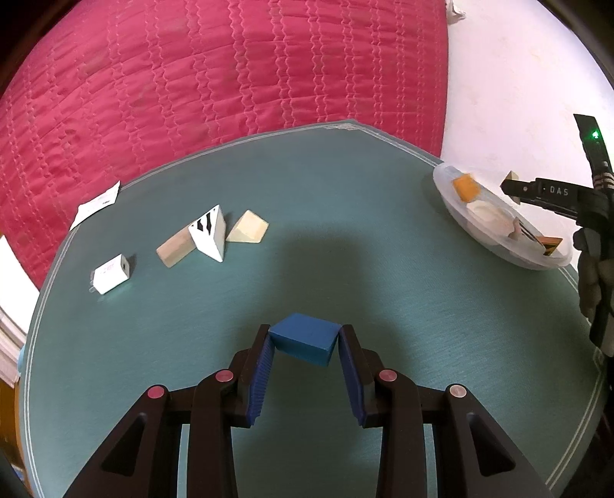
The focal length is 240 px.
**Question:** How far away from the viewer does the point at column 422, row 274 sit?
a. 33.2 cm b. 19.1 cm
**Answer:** b. 19.1 cm

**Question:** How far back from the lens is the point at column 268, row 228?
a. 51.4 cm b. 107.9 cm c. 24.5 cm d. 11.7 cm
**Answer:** c. 24.5 cm

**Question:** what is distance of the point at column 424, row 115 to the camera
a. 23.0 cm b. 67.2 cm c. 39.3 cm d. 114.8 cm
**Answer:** b. 67.2 cm

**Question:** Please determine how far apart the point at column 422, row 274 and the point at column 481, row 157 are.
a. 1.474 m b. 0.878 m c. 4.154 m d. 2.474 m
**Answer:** b. 0.878 m

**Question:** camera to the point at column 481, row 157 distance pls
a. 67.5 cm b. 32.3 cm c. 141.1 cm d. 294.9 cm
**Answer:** a. 67.5 cm

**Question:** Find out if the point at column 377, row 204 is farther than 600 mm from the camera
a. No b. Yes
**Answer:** a. No

